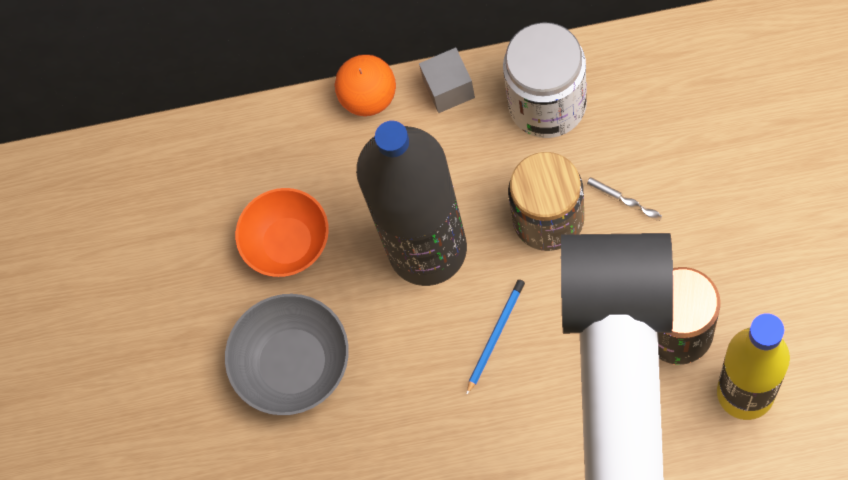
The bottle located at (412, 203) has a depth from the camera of 1.5 m.
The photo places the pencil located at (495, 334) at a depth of 1.7 m.
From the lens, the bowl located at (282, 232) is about 1.7 m away.
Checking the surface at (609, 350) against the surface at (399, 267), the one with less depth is the surface at (609, 350).
